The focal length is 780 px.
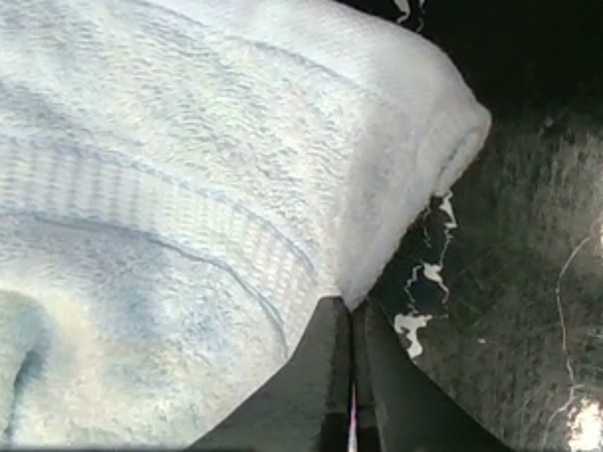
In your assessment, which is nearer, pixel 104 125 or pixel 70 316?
pixel 104 125

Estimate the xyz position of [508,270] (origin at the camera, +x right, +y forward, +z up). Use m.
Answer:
(0.053, 0.194, -0.011)

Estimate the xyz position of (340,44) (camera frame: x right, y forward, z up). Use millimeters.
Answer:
(9, 170, 40)

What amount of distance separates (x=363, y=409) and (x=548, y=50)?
10.0 cm

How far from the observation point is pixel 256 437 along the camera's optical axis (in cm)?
8.4

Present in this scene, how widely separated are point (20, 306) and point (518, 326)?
0.154 meters

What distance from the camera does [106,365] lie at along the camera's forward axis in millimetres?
251

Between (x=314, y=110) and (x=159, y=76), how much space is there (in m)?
0.046

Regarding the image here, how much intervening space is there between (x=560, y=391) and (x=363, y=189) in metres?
0.083

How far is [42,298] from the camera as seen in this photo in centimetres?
24.7

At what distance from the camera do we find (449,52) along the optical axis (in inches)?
6.77

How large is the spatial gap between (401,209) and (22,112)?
0.394ft

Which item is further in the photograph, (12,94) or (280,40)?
(12,94)

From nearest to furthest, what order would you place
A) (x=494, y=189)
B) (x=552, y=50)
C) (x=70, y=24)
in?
(x=552, y=50) < (x=494, y=189) < (x=70, y=24)

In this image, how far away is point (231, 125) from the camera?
0.199m

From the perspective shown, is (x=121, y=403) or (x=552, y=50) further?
(x=121, y=403)

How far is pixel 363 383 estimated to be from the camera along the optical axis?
10.4 cm

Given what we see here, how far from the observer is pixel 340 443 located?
0.082 meters

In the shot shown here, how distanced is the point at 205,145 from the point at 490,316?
88 millimetres

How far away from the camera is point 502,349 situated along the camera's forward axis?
0.206 meters

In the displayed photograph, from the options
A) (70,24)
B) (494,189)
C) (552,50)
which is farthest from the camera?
(70,24)

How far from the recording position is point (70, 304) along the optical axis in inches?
9.59

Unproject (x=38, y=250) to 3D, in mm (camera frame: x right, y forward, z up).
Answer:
(-79, 241, -7)
